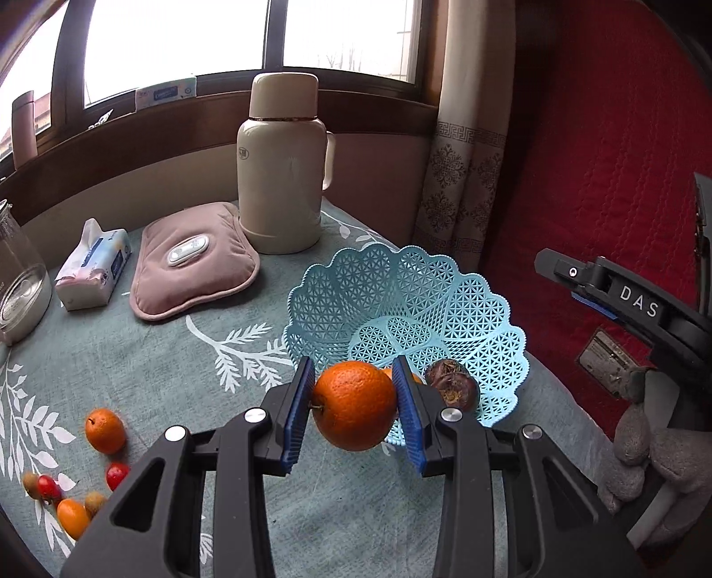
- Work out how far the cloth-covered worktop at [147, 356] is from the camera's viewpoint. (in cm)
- 20.9 centimetres.
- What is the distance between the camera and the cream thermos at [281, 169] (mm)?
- 301 millimetres.
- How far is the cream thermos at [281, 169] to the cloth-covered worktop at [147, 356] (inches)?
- 10.2 inches.
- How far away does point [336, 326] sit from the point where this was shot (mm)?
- 263 millimetres.
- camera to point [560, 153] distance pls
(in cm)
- 62.1 centimetres.
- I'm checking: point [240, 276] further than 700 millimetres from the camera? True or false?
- False.
